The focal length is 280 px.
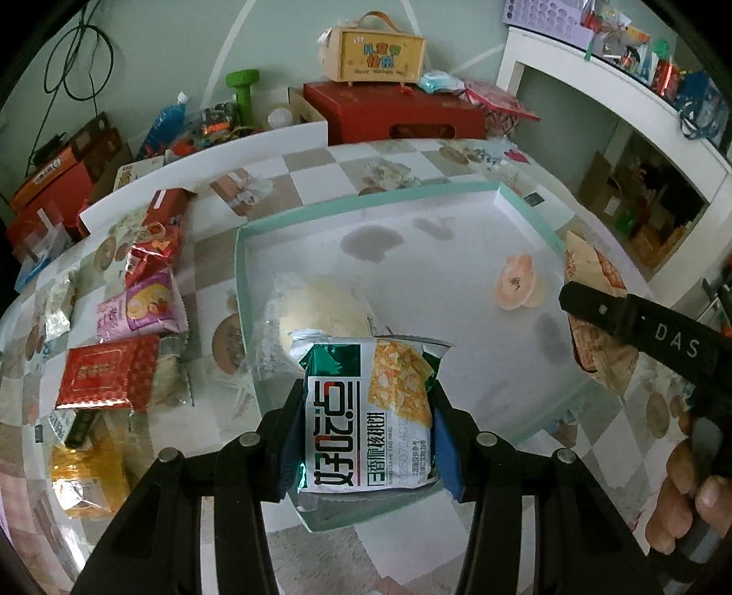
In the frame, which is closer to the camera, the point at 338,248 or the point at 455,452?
the point at 455,452

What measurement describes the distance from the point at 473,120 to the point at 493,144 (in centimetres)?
10.5

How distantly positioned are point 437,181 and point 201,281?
289mm

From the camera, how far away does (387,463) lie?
86mm

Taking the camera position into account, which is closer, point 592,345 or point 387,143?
point 592,345

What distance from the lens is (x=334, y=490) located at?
0.272 feet

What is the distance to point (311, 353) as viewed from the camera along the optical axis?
0.101 metres

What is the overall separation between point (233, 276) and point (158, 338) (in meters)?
0.087

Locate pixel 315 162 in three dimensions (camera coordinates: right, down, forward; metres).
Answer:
(-0.062, -0.193, 0.315)

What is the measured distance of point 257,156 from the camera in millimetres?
325

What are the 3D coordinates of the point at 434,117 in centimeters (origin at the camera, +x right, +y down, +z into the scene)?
(13.4, -37.6, 42.8)

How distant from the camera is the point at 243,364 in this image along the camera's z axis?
0.608 ft

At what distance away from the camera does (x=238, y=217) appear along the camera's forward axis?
263 mm

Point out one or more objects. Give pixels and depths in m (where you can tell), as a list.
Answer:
- red box (393,114): 0.400 m
- small peach snack (519,281): 0.191 m
- table (320,173): 0.302 m
- shallow box (366,201): 0.246 m
- pale bun (315,311)

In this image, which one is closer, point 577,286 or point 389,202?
point 577,286

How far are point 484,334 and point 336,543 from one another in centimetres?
18.1

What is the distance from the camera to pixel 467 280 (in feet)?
0.754

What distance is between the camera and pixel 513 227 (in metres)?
0.275
